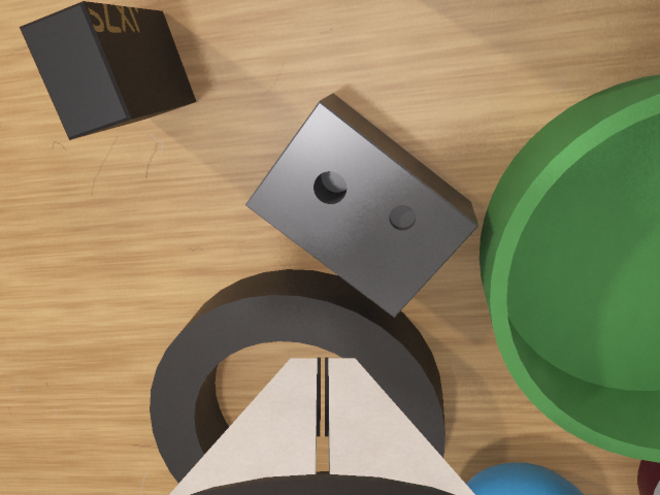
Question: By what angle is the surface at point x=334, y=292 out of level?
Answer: 90 degrees

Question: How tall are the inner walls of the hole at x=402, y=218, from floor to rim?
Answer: 0.003 meters

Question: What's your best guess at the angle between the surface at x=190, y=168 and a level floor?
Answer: 0 degrees

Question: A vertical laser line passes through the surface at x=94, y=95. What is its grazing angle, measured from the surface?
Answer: 90 degrees

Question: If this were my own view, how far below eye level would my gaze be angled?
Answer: 69 degrees

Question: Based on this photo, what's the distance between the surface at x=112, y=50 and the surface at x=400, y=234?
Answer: 0.097 meters

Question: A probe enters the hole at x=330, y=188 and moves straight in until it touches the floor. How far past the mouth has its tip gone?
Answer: 0.015 meters

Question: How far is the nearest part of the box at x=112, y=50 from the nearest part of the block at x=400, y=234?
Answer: 0.036 meters

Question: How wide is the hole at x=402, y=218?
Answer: 0.008 meters

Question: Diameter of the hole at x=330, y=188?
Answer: 0.010 meters

